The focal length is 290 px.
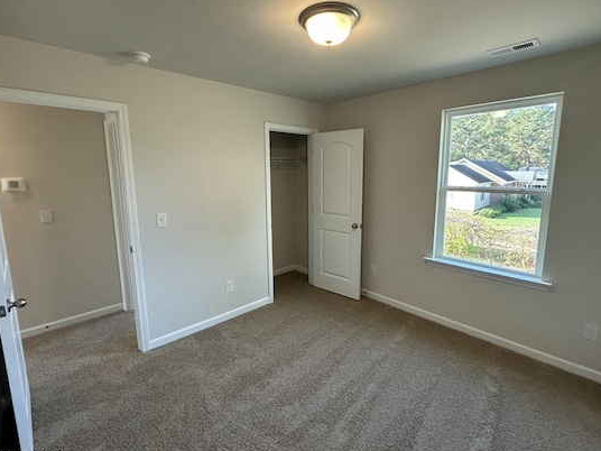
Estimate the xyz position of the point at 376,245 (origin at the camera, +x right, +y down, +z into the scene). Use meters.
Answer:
(0.90, 0.22, 3.45)

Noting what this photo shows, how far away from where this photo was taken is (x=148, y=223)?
8.30 ft

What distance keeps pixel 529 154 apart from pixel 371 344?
2.07 meters

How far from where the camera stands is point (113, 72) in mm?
2204

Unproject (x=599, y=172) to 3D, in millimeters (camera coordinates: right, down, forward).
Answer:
(2084, -374, 1972)

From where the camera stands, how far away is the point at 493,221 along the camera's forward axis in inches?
102

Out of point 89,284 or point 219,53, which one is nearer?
point 219,53

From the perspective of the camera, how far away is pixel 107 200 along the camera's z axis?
3.18 m

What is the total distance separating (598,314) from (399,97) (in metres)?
2.45

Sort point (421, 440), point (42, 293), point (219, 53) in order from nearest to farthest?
point (421, 440) < point (219, 53) < point (42, 293)

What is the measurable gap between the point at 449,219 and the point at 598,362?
1.48 meters

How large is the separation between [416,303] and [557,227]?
4.81 ft

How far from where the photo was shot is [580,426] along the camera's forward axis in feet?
5.85

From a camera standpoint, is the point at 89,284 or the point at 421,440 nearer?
the point at 421,440

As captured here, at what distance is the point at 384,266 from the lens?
11.2ft

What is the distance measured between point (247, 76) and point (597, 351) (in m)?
3.50

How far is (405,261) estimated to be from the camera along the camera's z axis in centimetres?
320

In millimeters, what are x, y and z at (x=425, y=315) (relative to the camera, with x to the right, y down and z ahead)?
(1323, 944, 3102)

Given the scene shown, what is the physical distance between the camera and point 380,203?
3.33m

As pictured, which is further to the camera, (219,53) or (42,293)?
(42,293)

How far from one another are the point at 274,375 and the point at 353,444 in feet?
2.58

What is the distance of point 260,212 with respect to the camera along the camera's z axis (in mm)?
3297

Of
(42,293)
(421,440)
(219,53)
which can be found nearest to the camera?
(421,440)
